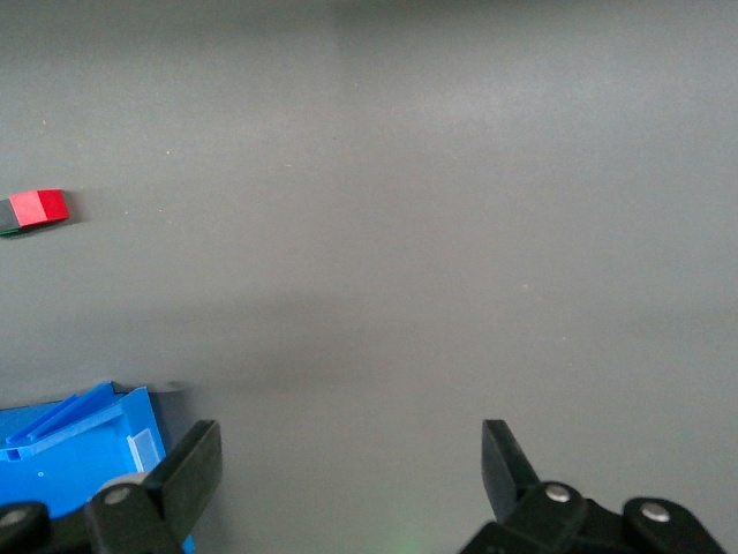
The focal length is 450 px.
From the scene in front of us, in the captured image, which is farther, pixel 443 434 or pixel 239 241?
pixel 443 434

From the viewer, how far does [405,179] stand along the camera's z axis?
521 mm

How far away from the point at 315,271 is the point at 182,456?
43.1cm

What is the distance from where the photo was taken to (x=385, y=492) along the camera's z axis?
0.63m

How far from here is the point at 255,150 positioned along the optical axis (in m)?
0.52

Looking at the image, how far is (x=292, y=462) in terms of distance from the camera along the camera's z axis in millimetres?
618

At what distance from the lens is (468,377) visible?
0.58 m

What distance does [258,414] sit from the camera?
601mm

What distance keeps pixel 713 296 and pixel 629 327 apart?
10.6 cm

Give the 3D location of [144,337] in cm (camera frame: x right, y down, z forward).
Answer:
(-29.6, 7.7, 57.8)

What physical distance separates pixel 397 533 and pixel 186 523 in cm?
60.6

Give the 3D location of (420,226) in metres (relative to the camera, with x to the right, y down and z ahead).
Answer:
(0.058, -0.062, 0.534)

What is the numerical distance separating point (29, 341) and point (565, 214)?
70.2 cm

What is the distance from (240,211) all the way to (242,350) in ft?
0.59

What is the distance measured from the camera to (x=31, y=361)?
591 mm

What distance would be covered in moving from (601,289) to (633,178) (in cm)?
13.5

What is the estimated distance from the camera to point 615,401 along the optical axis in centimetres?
58.1

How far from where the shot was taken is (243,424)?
605 millimetres

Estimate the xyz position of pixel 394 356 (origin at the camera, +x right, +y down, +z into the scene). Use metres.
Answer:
(0.029, 0.099, 0.575)

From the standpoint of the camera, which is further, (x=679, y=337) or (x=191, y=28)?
(x=679, y=337)
